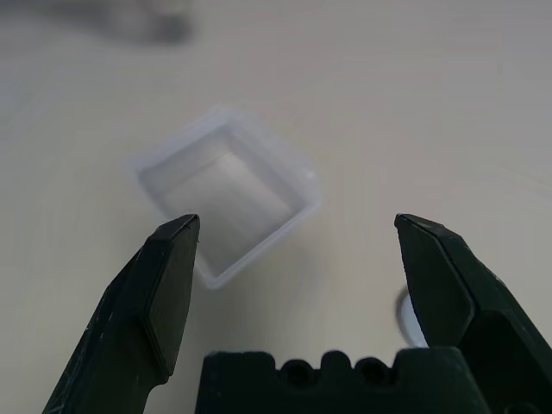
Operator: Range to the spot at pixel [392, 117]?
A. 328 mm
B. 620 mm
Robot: A
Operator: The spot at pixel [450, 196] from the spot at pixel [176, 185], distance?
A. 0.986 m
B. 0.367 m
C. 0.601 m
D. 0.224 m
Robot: D
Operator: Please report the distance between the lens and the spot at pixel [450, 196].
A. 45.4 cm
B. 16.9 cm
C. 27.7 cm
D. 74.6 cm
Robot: C
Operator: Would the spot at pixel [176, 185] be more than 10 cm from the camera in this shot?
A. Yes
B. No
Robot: A
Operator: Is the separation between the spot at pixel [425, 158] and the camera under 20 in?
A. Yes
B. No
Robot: A
